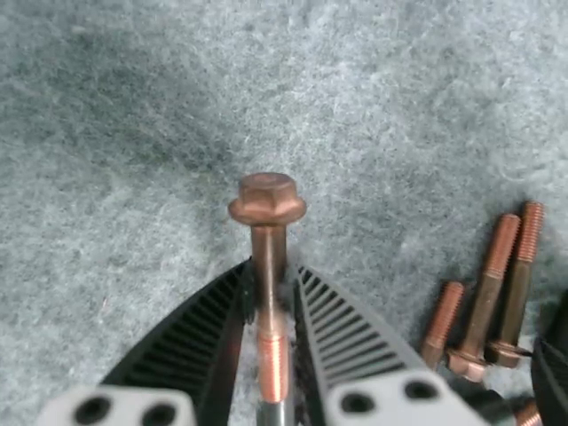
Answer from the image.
distance from camera to the copper bolt @ column 267, row 202	11cm
depth to point column 540, row 255	18cm
distance between the copper bolt @ column 267, row 202 and point column 503, row 289	12cm
line length point column 87, row 15 to point column 362, row 273	15cm
camera depth of point column 362, row 273	17cm
